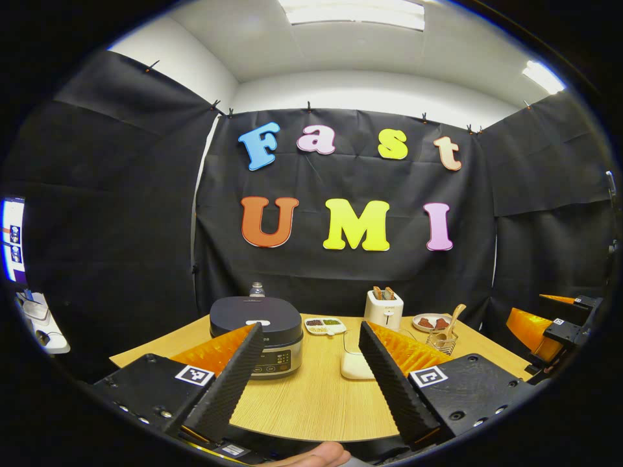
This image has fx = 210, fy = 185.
Could you tell me how far apart point (356,176) and point (464,123) really are? Measure in inches. Reply in plain English. Answer: Straight line: 37.6 inches.
Could you tell me how far apart point (221,355) and point (391,98) really are? Measure in inches. Reply in plain English. Answer: Straight line: 63.4 inches.
Could you tell me how far apart point (294,146) and point (259,261) really are? Measure in inches. Reply in plain English. Answer: Straight line: 29.1 inches.
